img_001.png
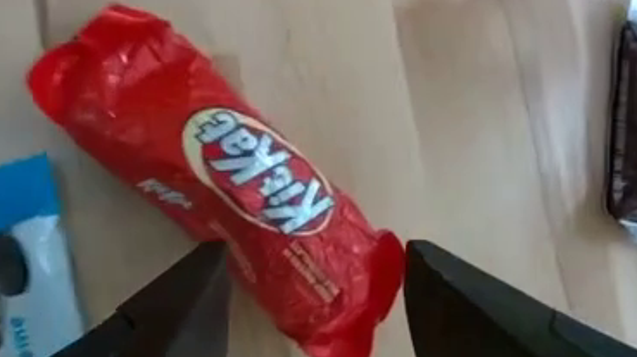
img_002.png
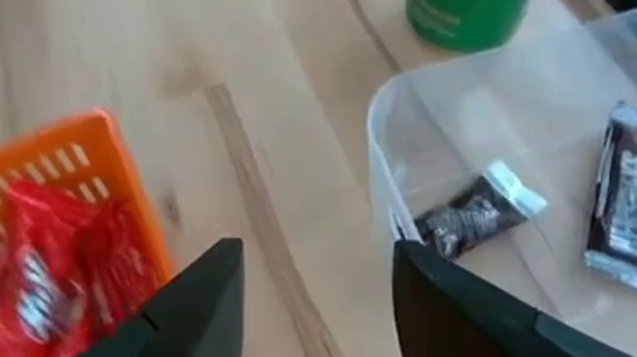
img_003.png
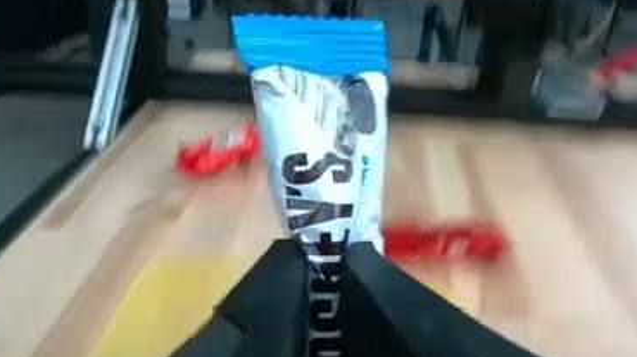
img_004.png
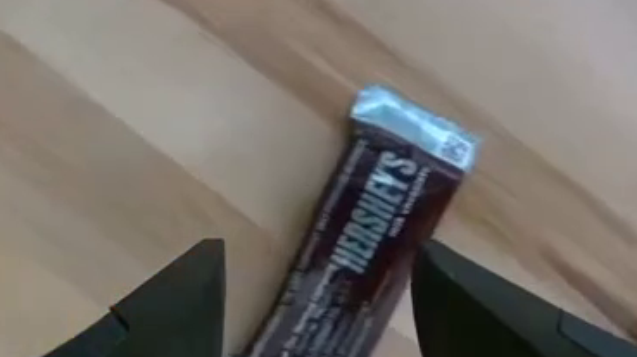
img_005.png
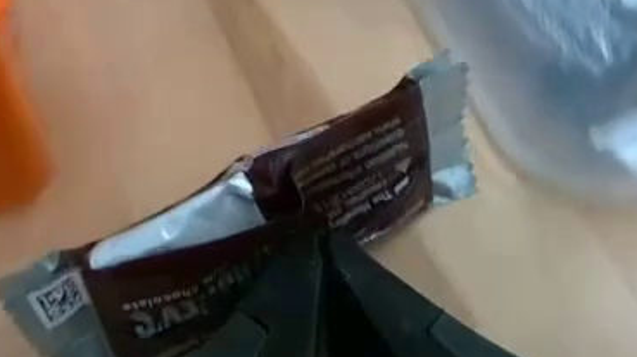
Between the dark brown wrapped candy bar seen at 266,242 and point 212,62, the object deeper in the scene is point 212,62.
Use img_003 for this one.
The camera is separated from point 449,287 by 33.2 cm.
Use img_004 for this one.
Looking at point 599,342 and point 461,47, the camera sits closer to point 599,342.
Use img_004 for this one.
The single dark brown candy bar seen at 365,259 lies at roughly 14.1 cm from the camera.
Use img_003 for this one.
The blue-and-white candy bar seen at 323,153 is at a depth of 10.2 cm.
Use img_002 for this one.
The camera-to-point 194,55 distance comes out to 32.2 cm.
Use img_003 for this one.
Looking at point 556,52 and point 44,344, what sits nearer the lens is point 44,344.
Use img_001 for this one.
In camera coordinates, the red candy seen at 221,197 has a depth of 11.2 cm.
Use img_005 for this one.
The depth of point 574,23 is 12.6 cm.
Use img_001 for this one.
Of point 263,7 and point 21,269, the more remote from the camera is point 263,7.
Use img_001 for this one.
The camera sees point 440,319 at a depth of 9.1 cm.
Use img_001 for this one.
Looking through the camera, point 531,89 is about 16.7 cm away.
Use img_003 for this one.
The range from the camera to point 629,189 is 45.0 cm.
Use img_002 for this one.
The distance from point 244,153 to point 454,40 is 12.8 cm.
